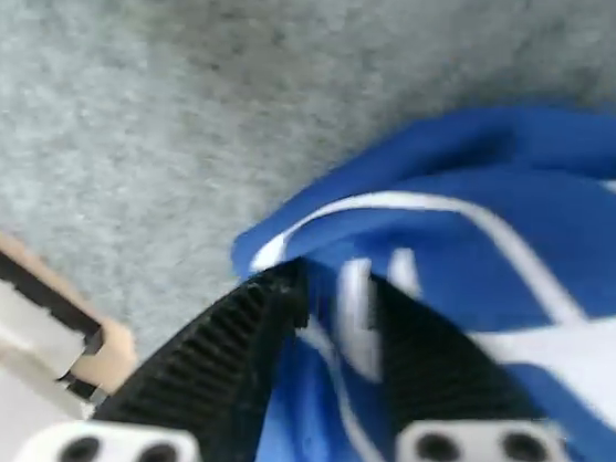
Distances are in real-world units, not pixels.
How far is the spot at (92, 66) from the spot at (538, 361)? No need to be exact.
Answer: about 117 millimeters
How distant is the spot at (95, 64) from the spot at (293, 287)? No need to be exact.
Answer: about 72 millimeters
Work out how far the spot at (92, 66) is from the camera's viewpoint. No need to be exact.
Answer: about 120 millimeters
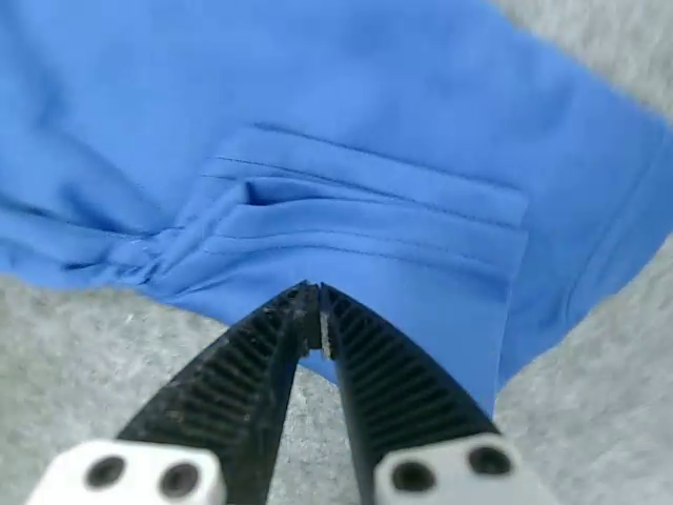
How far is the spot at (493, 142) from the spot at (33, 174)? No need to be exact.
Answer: about 161 millimeters
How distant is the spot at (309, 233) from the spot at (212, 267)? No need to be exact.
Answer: about 37 millimeters
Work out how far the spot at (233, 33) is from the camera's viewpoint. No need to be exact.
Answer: about 158 millimeters
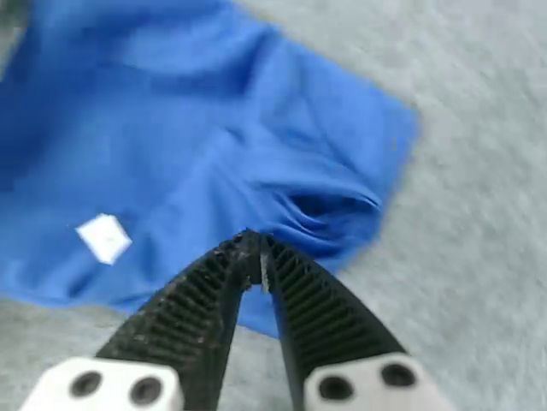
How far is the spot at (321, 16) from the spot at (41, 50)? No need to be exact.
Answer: about 137 millimeters
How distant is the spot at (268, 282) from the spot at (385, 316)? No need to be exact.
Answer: about 134 millimeters
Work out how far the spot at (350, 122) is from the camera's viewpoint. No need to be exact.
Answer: about 206 millimeters
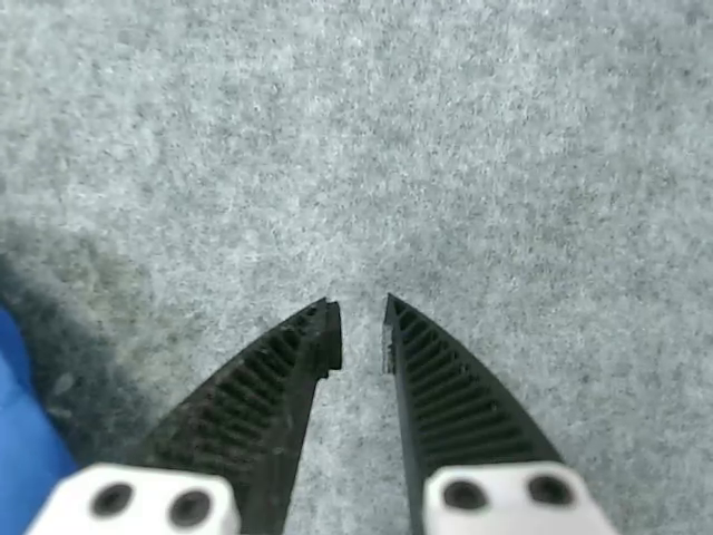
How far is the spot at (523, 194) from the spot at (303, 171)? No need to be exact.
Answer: about 70 millimeters
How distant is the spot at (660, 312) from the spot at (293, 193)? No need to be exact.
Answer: about 126 millimeters
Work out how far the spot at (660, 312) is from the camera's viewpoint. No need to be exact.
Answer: about 167 millimeters
